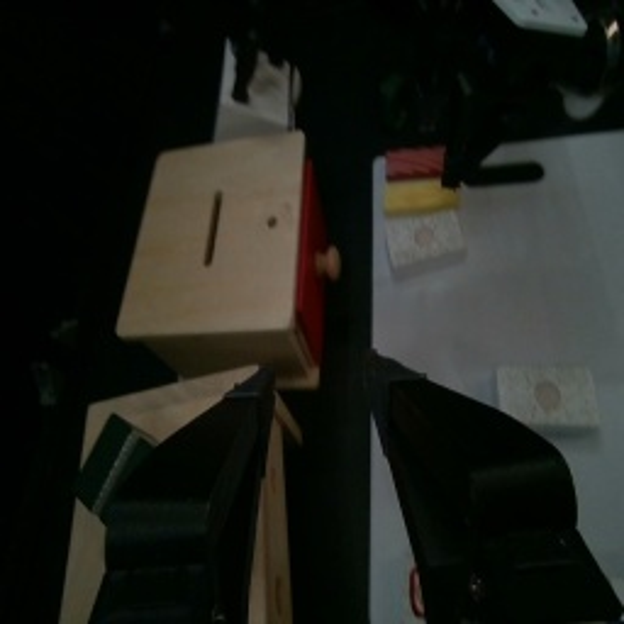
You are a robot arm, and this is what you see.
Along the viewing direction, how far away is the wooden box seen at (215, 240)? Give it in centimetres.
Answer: 30.9cm
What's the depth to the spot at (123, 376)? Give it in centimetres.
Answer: 40.4cm
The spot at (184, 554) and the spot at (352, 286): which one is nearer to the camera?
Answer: the spot at (184, 554)
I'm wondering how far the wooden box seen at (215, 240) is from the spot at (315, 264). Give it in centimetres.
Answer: 8.6cm
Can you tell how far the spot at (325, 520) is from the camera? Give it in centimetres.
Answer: 32.0cm
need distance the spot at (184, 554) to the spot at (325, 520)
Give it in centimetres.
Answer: 27.1cm
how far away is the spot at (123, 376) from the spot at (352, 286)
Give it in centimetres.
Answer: 25.2cm
